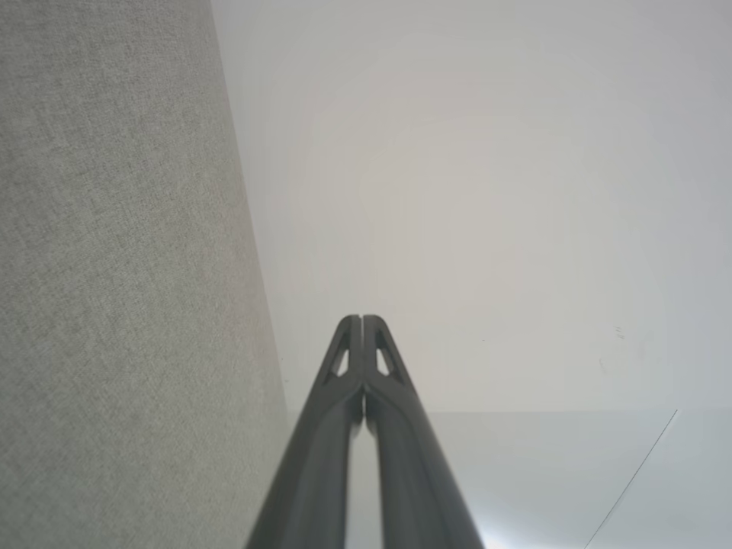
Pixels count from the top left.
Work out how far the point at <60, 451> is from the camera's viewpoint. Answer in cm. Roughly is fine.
16 centimetres.
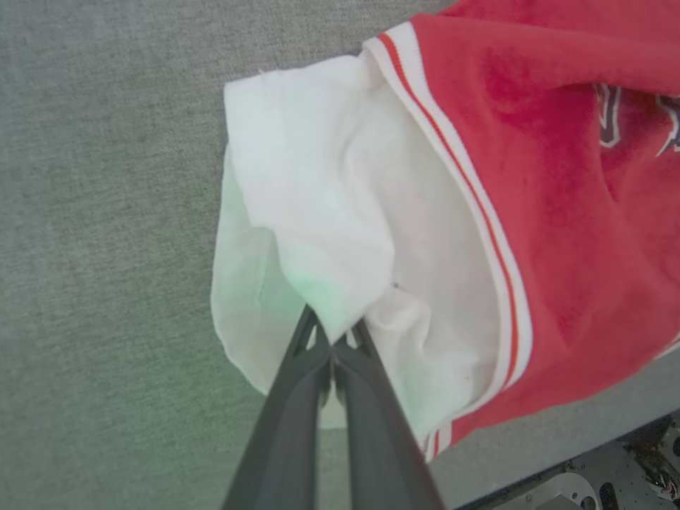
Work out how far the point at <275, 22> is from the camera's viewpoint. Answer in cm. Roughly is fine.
14 centimetres.
